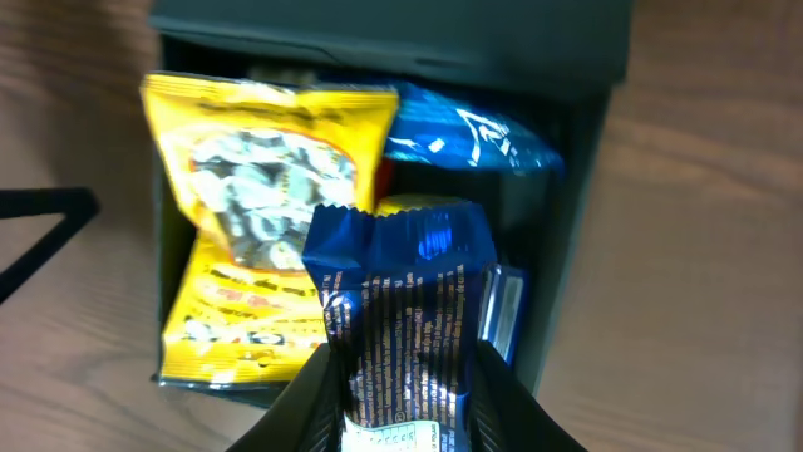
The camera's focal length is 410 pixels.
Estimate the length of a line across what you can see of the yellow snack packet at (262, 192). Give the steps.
Real size ≈ 15.5 cm
Opposite edges: (249, 383), (270, 85)
Size in the image = √((270 − 249)² + (383 − 85)²) = 299 px
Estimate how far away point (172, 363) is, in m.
0.21
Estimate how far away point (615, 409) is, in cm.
26.1
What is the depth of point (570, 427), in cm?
26.9
